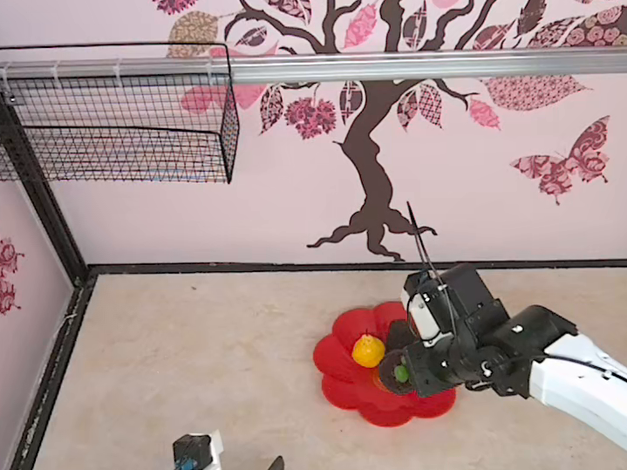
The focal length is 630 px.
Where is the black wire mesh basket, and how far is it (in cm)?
(86, 110), 95.2 cm
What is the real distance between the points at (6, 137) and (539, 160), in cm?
88.3
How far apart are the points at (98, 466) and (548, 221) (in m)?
0.907
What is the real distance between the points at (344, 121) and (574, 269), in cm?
53.5
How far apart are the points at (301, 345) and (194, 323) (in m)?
0.210
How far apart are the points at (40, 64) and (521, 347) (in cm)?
80.8
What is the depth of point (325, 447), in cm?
98.7
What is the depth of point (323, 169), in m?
1.118
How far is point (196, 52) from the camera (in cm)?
94.9
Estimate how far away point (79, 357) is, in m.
1.101
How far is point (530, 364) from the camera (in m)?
0.582
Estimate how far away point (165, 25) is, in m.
0.914
